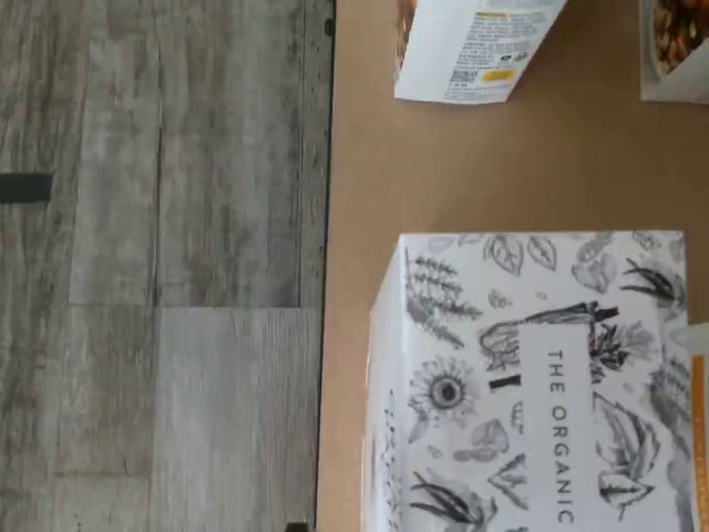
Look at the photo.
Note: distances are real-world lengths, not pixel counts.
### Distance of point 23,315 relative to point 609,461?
~35.8 centimeters

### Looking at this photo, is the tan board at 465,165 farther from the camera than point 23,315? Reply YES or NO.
NO

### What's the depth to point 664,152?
Depth: 34.7 centimeters.

